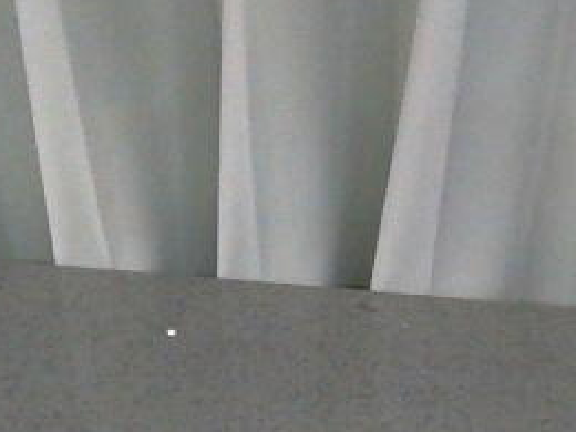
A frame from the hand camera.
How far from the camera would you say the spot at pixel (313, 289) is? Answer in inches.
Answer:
Roughly 26.4in.
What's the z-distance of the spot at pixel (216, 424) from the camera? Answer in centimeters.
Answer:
Close to 52.6cm.
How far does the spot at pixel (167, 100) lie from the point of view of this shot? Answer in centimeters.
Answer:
The spot at pixel (167, 100) sits about 64.6cm away.
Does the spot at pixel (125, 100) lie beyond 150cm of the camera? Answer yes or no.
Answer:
No.
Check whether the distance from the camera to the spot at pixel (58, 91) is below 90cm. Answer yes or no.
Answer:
Yes.
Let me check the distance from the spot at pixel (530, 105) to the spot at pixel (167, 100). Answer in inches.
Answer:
Roughly 9.9in in a straight line.
